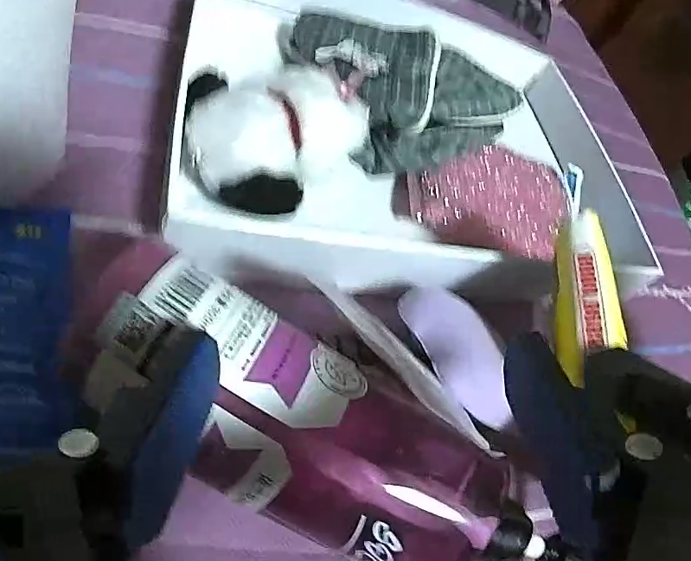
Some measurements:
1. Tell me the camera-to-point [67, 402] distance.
15.0 centimeters.
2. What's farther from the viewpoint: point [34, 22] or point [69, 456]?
Point [34, 22].
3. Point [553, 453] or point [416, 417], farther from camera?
Point [416, 417].
